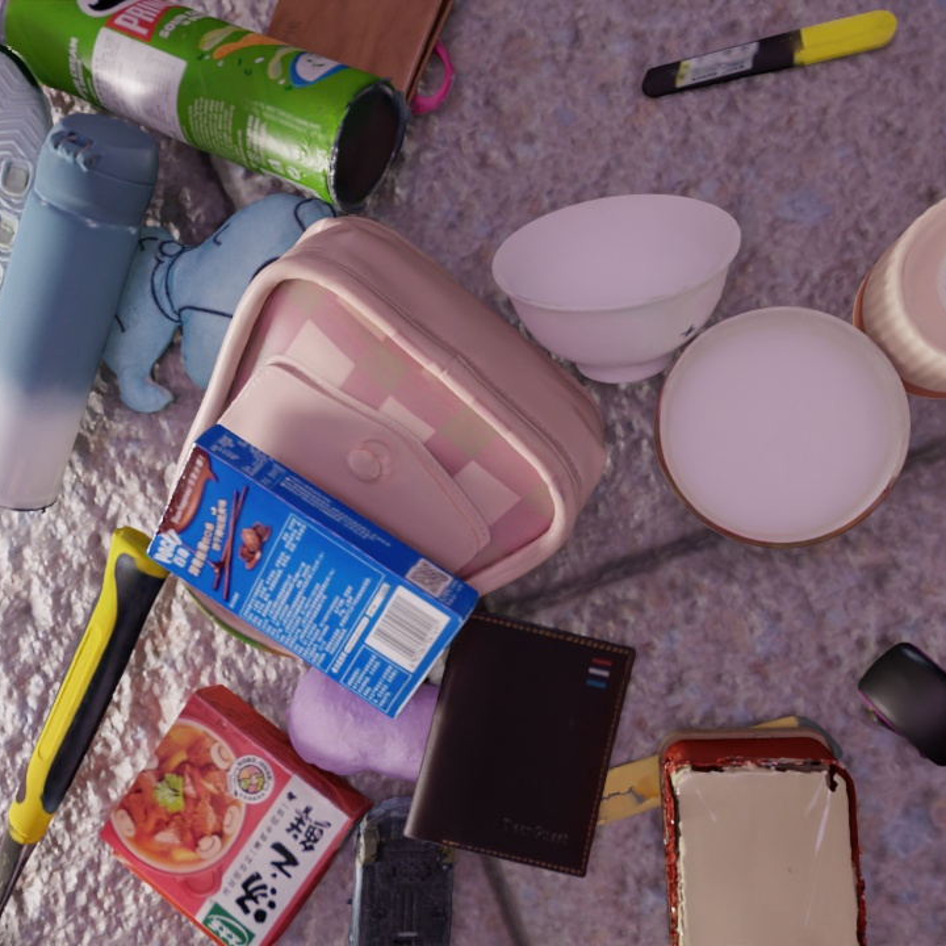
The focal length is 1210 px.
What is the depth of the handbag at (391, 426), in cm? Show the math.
Opposite edges: (227, 329), (600, 479)
Real span ≈ 21.0 cm
Span in pixels = √((600 − 227)² + (479 − 329)²) = 402 px
Depth = focal length × real span / span in pixels = 1210 × 21.0 / 402 = 63.2 cm
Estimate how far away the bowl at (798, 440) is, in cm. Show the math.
Opposite edges: (655, 425), (910, 425)
Real span ≈ 12.4 cm
Span in pixels = 910 − 655 = 255 px
Depth = focal length × real span / span in pixels = 1210 × 12.4 / 255 = 58.8 cm
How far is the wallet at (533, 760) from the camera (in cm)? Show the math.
Opposite edges: (544, 626), (491, 857)
Real span ≈ 12.2 cm
Span in pixels = √((544 − 491)² + (857 − 626)²) = 237 px
Depth = focal length × real span / span in pixels = 1210 × 12.2 / 237 = 62.3 cm
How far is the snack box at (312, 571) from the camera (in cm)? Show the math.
Opposite edges: (178, 479), (442, 654)
Real span ≈ 15.9 cm
Span in pixels = √((442 − 178)² + (654 − 479)²) = 317 px
Depth = focal length × real span / span in pixels = 1210 × 15.9 / 317 = 60.7 cm
